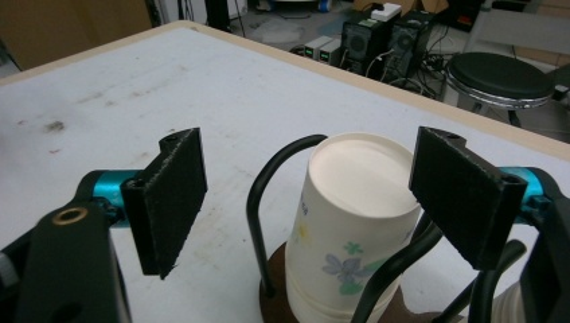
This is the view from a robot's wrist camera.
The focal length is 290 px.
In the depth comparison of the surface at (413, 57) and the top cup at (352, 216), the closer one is the top cup at (352, 216).
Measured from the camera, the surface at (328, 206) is 12.3 centimeters away.
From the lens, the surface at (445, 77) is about 101.0 centimeters away.
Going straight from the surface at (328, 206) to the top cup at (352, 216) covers 1.1 centimeters.
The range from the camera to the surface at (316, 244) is 13.7 centimeters.
